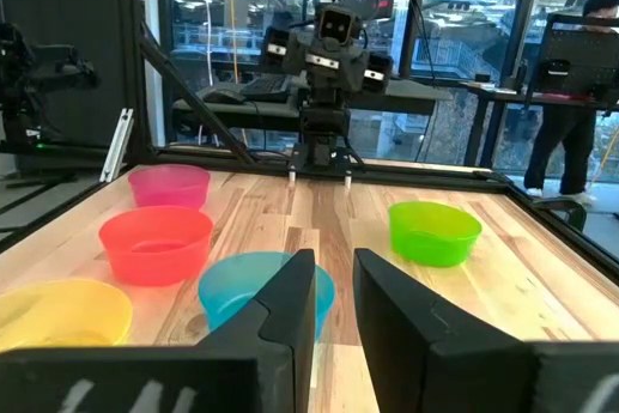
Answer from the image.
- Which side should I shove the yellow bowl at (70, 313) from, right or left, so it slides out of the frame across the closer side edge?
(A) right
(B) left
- (A) right
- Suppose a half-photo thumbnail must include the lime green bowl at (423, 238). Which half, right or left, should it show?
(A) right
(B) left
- (A) right
